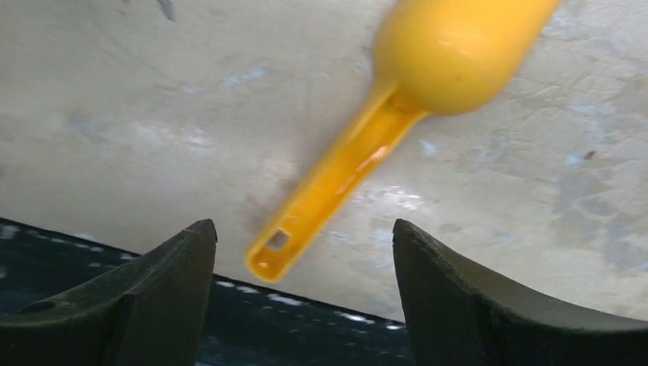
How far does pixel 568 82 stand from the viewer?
0.211 m

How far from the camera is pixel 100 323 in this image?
66mm

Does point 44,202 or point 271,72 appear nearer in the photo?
point 271,72

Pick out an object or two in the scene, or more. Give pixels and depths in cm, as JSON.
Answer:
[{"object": "yellow plastic scoop", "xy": [460, 30], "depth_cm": 16.7}]

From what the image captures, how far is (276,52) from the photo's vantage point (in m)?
0.206

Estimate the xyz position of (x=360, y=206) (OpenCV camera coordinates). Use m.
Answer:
(0.020, 0.013, 0.234)

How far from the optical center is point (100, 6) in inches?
7.84

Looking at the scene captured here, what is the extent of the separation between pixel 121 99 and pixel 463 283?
19.5cm

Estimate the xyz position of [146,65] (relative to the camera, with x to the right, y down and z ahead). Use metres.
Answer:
(-0.091, -0.060, 0.209)

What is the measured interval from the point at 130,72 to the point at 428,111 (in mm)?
150

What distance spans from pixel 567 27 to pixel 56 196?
0.931 ft

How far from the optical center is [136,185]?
230 mm

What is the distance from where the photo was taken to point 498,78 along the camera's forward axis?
17.7 centimetres

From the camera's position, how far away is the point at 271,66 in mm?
209

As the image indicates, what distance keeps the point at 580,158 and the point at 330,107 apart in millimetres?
135

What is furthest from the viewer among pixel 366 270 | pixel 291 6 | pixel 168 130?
pixel 366 270

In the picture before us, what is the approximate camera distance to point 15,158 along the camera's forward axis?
0.225 meters

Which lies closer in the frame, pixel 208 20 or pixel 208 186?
pixel 208 20
